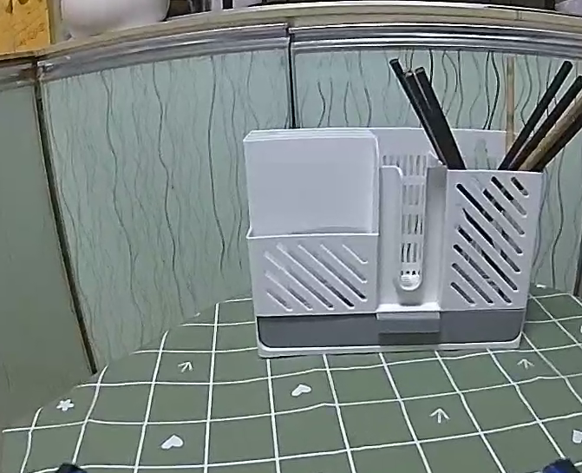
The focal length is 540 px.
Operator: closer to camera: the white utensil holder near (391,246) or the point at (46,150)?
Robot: The white utensil holder near (391,246)
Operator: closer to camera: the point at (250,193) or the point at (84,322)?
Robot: The point at (250,193)
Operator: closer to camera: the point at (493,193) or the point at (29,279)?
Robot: The point at (493,193)
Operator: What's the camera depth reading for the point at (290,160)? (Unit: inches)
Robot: 16.6 inches
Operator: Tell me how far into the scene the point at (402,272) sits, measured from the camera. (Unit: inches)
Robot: 17.0 inches
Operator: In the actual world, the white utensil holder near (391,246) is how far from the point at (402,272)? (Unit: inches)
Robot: 1.0 inches
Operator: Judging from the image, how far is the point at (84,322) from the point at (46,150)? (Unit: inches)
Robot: 13.7 inches
